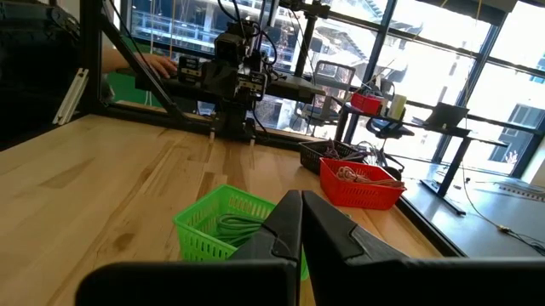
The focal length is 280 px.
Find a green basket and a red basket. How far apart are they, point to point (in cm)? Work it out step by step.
Green basket: at (227, 200), depth ≈ 38.0 cm
Red basket: at (354, 195), depth ≈ 52.2 cm
Gap in the image plane ≈ 21.5 cm
Depth gap = 52.2 - 38.0 = 14.2 cm
Straight-line distance = √(gap in the image plane² + depth gap²) = √(21.5² + 14.2²) = 25.8 cm
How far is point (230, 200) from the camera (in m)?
0.380
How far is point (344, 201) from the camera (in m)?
0.527
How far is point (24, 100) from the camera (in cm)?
66.0
